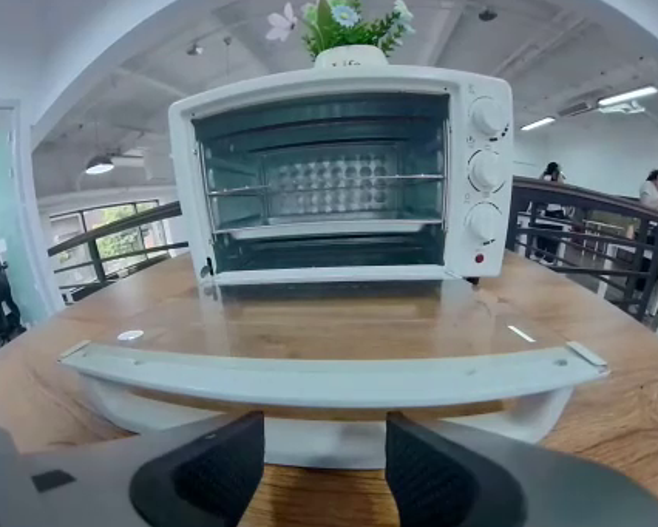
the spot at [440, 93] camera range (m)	0.232
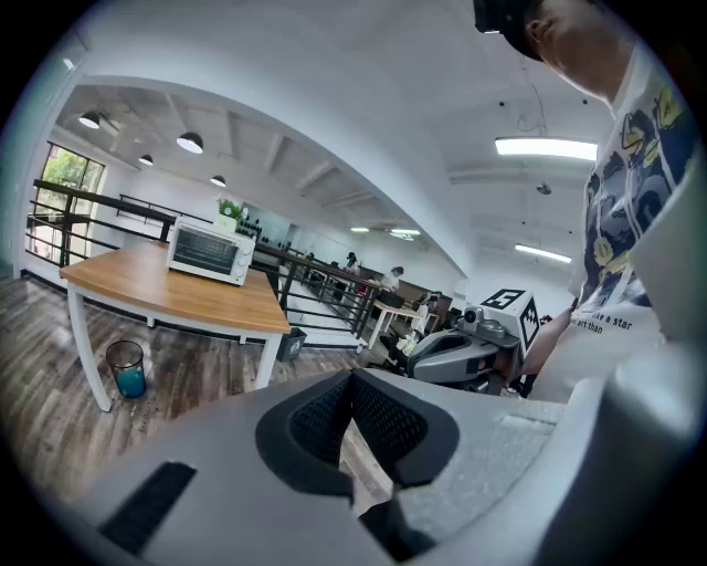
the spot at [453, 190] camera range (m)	2.831
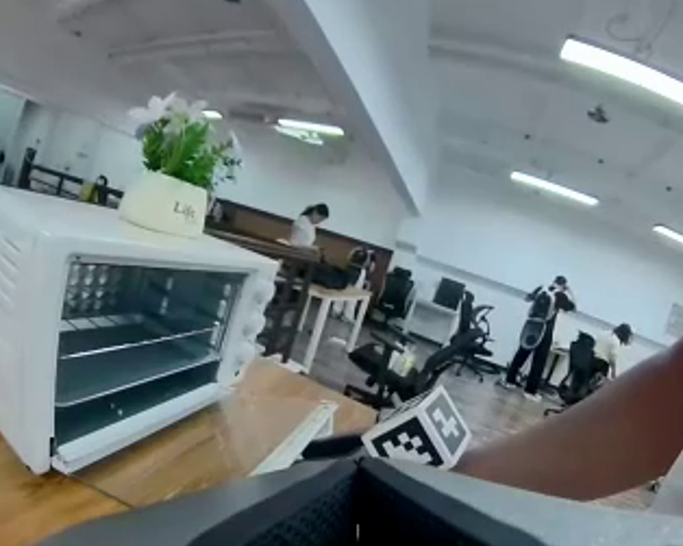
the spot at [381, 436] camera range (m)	0.282
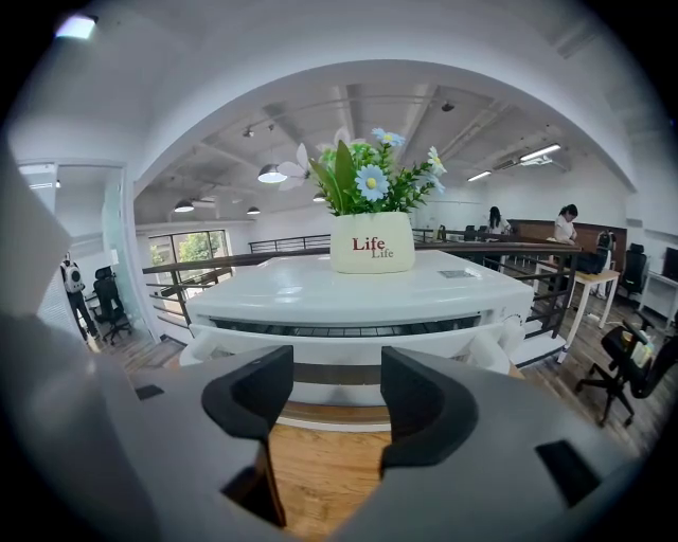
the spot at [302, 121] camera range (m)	2.647
